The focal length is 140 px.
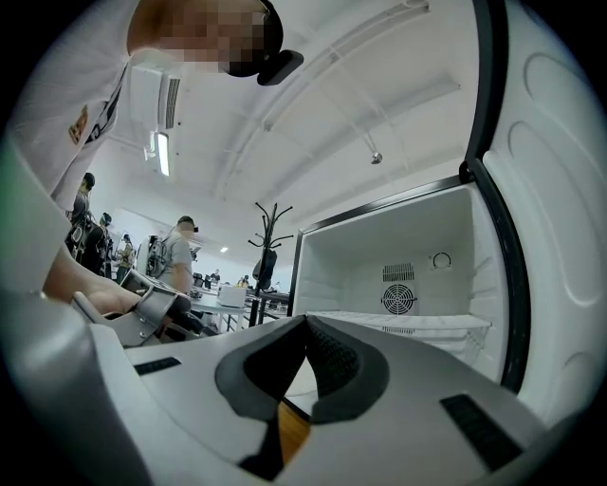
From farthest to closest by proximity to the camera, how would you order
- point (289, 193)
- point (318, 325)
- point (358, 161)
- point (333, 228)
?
point (289, 193), point (358, 161), point (333, 228), point (318, 325)

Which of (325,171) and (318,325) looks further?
(325,171)

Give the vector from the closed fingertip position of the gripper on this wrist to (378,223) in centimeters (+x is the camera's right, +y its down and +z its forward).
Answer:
(18.4, -10.6, 20.7)

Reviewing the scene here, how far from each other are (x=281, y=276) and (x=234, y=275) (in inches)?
80.94

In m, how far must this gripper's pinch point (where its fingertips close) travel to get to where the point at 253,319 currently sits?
1.232

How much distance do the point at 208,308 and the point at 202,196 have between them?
4803 mm

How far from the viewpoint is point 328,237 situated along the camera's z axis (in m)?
0.416

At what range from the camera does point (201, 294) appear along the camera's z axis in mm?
2193

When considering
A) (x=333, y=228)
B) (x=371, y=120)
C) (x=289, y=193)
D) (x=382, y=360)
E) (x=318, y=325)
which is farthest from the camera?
(x=289, y=193)

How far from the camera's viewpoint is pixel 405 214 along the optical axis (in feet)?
0.862

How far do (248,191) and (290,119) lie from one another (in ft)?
9.056

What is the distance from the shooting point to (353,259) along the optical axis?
53.4 cm

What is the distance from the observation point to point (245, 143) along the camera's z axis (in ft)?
9.486

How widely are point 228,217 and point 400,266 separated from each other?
6.076 metres

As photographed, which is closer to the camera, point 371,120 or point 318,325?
point 318,325

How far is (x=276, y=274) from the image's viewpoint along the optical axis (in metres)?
5.711

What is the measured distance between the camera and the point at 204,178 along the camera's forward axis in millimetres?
3938

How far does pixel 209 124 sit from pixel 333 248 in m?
4.104

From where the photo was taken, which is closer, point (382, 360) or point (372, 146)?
point (382, 360)

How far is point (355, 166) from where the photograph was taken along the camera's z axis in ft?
10.379

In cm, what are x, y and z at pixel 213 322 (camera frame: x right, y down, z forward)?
(-251.7, 213.4, 335.4)

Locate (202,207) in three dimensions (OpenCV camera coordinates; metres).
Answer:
(-3.948, -1.507, 4.815)

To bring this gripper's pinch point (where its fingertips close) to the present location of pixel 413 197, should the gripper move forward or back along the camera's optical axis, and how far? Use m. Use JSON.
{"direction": "forward", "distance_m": 0.125}

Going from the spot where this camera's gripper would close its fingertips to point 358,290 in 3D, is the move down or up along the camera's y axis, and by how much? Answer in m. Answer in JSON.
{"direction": "down", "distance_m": 0.106}

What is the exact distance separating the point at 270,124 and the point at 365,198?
3.227 metres

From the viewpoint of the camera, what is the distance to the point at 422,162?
98.86 inches

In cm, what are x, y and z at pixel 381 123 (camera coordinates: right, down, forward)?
(149.6, -234.8, 205.5)
